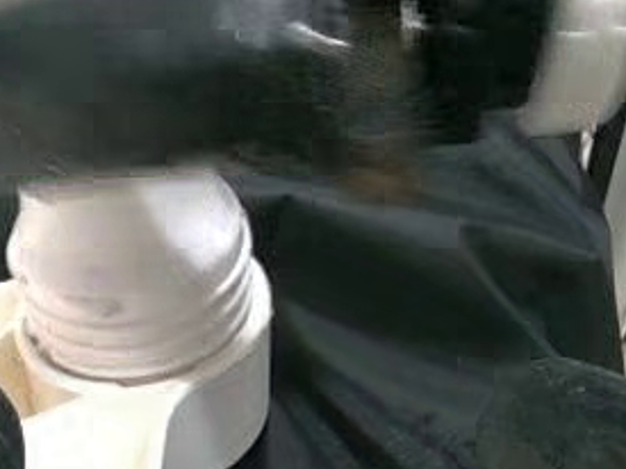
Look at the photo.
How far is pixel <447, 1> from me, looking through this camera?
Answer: 12.9 cm
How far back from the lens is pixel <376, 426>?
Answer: 20.6 cm
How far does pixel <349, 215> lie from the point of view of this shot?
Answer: 26.5 cm
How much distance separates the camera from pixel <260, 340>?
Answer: 19.1 cm
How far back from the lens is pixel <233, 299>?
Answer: 18.4 cm
